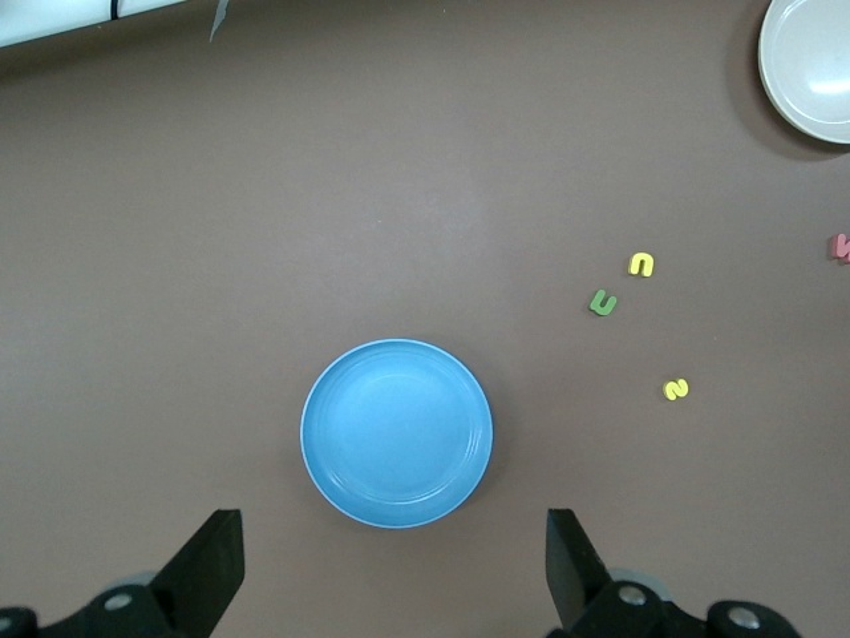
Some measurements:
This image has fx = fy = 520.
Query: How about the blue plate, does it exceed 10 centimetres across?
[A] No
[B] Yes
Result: B
